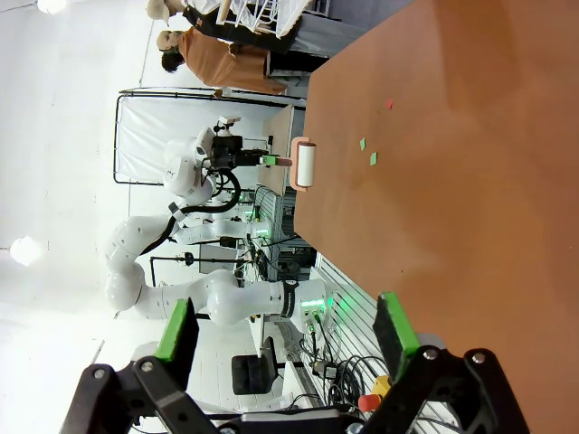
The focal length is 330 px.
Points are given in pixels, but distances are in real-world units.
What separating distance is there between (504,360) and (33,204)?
12.751 feet

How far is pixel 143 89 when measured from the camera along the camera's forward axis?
9.248 ft

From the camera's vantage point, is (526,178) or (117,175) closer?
(526,178)

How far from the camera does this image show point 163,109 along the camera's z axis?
289.8 cm

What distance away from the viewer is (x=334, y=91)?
3.344 ft

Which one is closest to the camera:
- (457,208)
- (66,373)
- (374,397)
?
(457,208)

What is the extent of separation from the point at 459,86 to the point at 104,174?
128.85 inches

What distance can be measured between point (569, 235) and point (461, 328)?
0.677ft

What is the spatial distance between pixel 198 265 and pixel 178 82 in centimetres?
181.3

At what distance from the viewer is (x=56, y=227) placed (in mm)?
2858

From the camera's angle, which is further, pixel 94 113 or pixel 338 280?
pixel 94 113

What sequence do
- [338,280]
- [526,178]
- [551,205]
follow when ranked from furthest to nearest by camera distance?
[338,280] > [526,178] > [551,205]

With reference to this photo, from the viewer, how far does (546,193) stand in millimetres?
279

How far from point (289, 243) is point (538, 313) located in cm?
166.9

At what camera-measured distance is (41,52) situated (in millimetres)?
2442

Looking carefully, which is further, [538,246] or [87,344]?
[87,344]

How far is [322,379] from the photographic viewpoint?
87.2cm

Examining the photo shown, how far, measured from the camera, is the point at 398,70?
0.619m

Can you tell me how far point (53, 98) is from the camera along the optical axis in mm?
2598

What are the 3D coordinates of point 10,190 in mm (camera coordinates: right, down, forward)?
(-3074, -364, 2640)

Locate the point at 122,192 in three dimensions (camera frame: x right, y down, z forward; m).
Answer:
(-1.679, -0.314, 2.983)

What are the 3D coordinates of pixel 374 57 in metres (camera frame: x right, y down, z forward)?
(0.212, -0.415, 0.728)

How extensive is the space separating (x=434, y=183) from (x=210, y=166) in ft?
2.012
